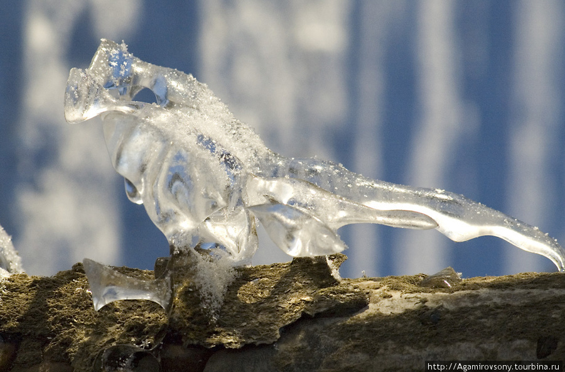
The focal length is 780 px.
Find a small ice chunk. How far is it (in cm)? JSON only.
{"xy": [123, 286], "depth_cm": 27.7}
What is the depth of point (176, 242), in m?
0.293
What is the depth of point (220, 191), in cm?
28.6
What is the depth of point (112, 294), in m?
0.274
